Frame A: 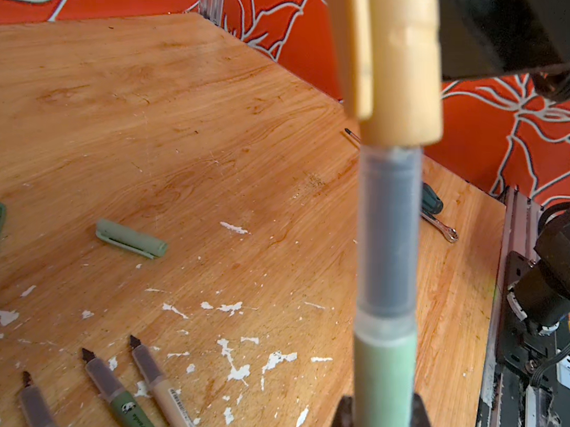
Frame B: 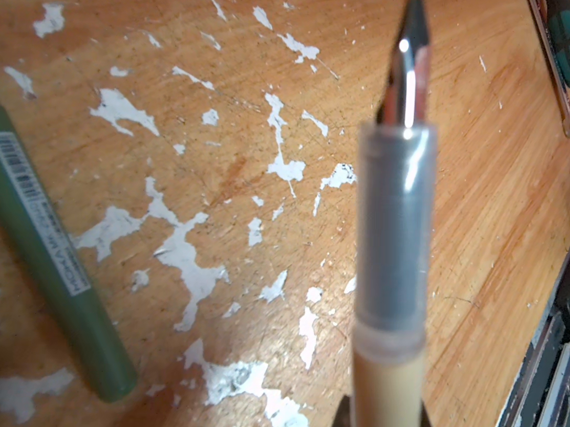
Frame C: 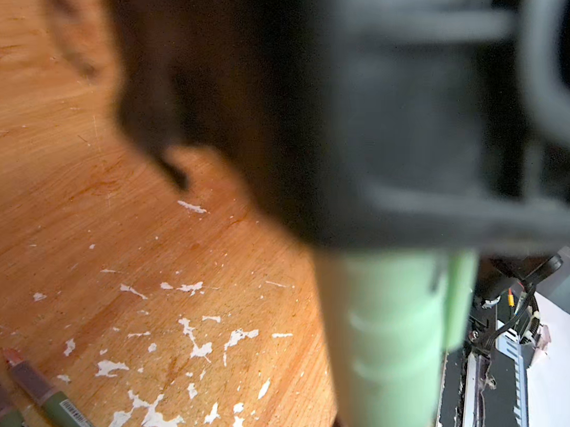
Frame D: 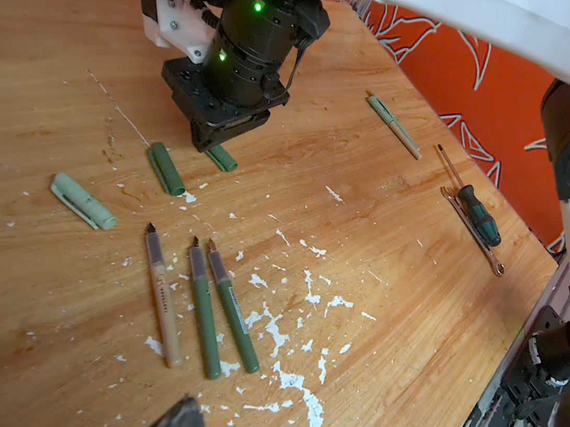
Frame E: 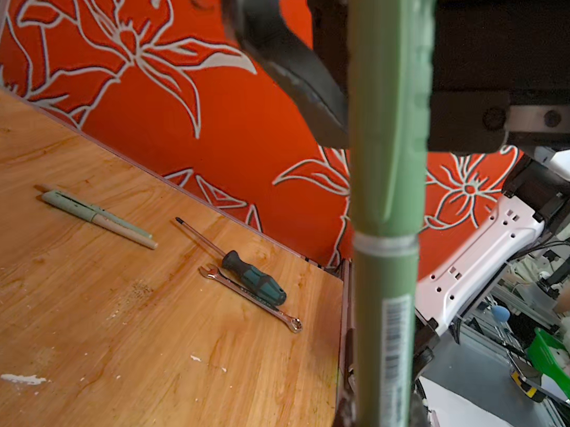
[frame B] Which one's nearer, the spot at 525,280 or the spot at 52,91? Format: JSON {"result": "spot at 52,91"}
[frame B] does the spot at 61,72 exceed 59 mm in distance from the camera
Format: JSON {"result": true}
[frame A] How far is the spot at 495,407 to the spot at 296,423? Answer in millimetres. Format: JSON {"result_mm": 199}
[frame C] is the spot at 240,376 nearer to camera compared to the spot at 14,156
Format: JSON {"result": true}
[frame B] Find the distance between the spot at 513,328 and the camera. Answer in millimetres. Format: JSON {"result_mm": 221}
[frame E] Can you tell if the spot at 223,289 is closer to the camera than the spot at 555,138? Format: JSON {"result": false}
